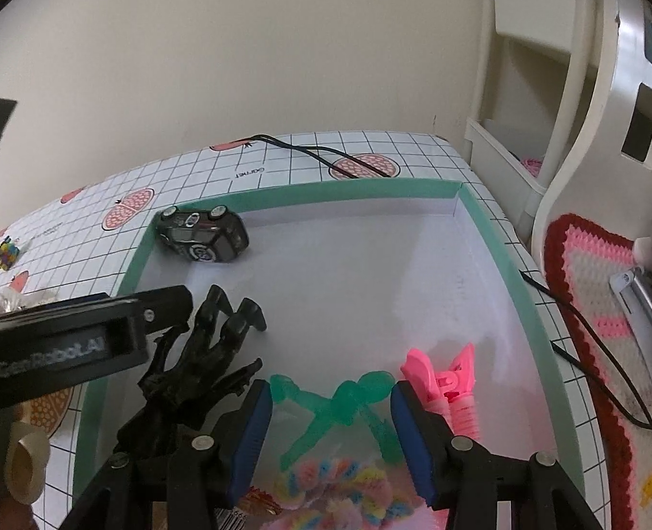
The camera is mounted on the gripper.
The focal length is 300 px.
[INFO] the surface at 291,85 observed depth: 368 millimetres
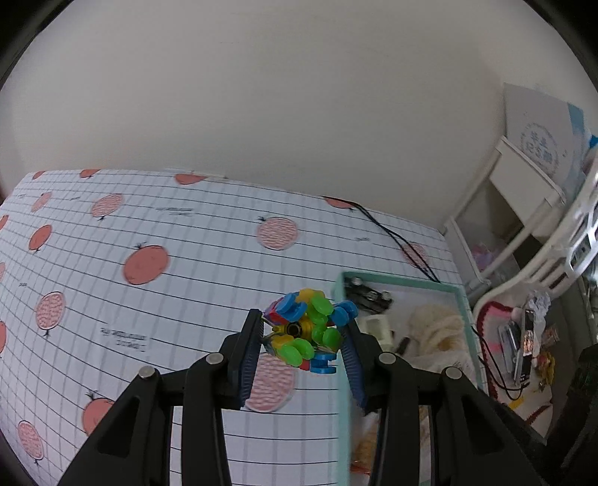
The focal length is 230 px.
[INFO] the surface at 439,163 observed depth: 421 millimetres
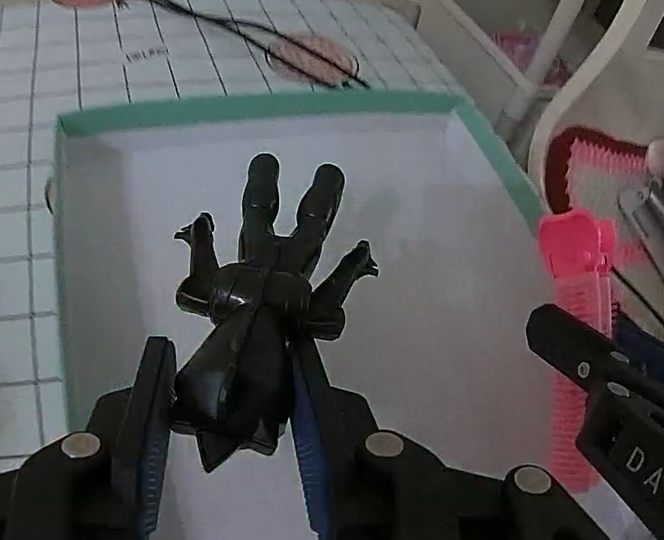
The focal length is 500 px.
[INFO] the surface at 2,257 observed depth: 182 millimetres
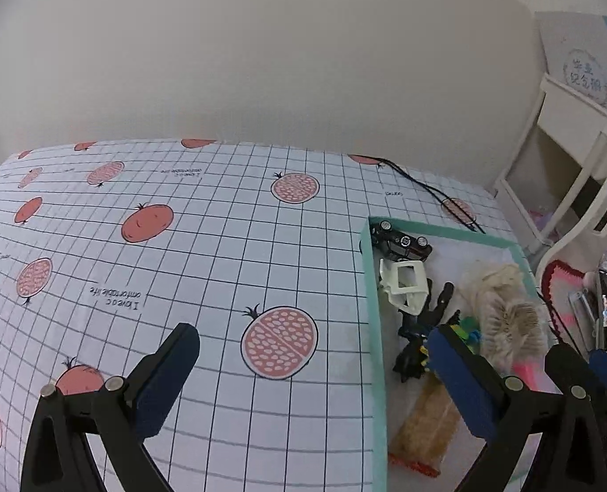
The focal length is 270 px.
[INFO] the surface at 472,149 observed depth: 471 millimetres
